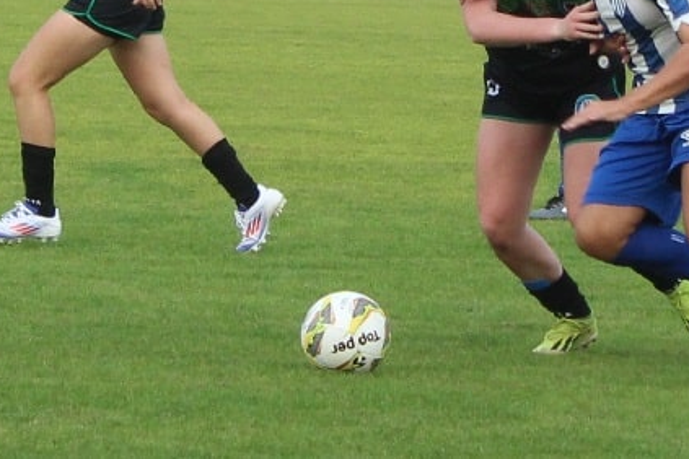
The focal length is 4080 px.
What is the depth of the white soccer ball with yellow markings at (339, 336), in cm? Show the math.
Opposite edges: (299, 332), (390, 332)
Physical size ≈ 25.4 cm
Size in the image = 390 - 299 = 91 px
Depth = focal length · physical size / size in the image = 4080 · 25.4 / 91 = 1138.8 cm
